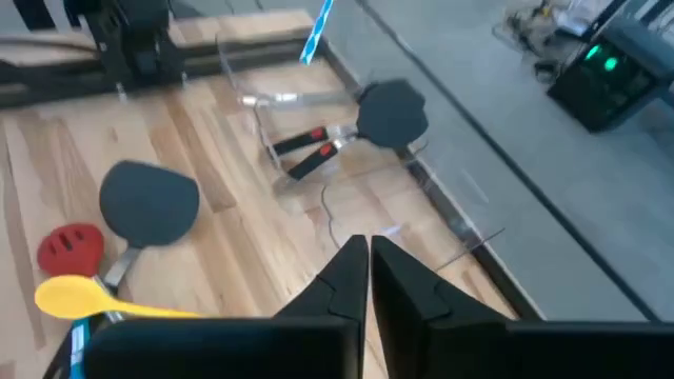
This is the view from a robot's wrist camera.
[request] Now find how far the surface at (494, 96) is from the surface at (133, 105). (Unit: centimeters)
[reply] 243.3 centimeters
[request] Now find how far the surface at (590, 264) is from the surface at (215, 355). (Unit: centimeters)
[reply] 223.4 centimeters
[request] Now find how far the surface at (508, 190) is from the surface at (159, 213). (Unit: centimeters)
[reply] 192.5 centimeters
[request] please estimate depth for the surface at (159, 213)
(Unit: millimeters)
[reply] 461 millimeters
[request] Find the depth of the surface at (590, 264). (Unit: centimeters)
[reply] 178.5 centimeters
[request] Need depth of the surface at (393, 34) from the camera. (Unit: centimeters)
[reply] 258.9 centimeters
